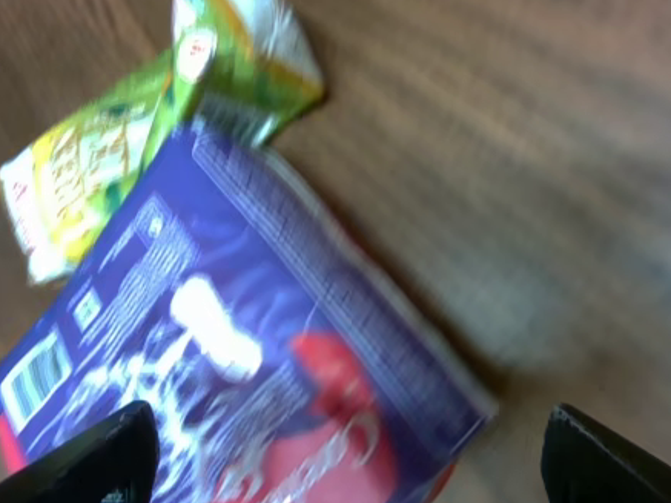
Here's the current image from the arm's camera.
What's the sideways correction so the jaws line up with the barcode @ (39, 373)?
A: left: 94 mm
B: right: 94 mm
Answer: A
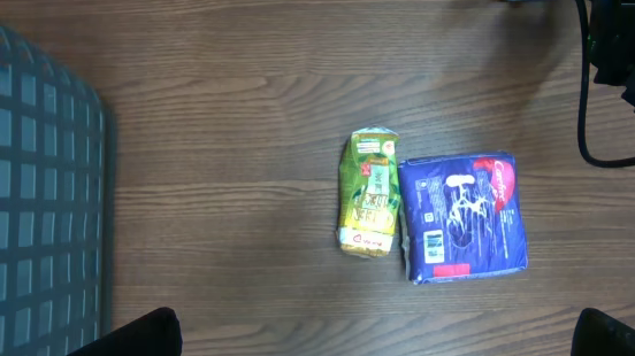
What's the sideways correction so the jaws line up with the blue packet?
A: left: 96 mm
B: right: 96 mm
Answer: B
